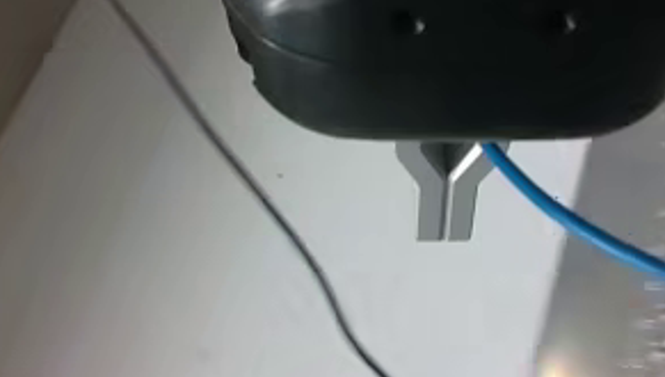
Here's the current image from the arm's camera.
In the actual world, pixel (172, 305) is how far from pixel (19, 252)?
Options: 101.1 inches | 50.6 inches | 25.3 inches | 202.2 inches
25.3 inches
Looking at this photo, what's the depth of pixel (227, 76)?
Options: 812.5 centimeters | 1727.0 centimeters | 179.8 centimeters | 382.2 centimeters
179.8 centimeters
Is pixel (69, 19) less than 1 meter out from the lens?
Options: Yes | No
No
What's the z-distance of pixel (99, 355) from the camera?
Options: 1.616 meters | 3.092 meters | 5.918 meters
1.616 meters
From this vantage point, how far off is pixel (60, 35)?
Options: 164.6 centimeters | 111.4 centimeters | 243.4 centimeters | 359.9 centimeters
243.4 centimeters
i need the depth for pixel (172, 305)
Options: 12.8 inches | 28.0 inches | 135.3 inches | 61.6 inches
61.6 inches
